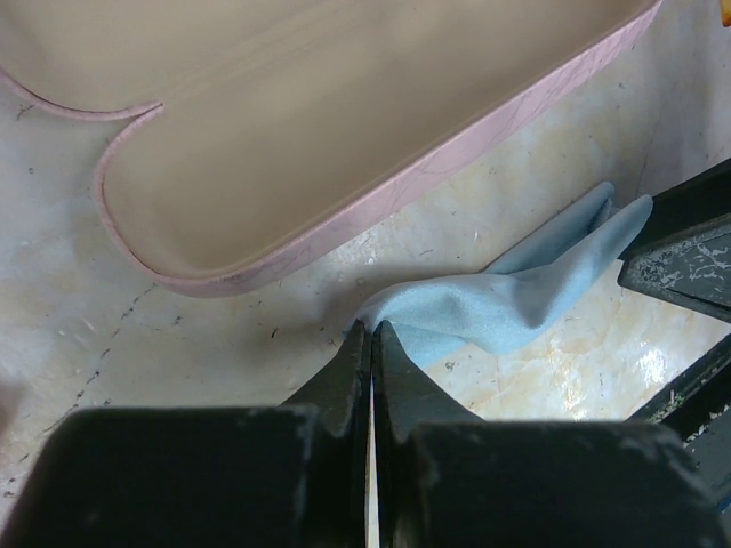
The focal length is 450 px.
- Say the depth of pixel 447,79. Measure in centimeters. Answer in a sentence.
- Relative to the camera, pixel 447,79 sits at a depth of 15.3 cm.
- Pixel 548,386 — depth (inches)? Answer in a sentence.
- In this image, the depth of pixel 548,386 is roughly 7.8 in.
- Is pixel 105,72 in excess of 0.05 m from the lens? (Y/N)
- Y
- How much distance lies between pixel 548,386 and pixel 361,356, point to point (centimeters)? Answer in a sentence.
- A string stretched from pixel 548,386 to pixel 361,356 would measure 12.4 cm.
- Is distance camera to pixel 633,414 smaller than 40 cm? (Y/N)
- Y
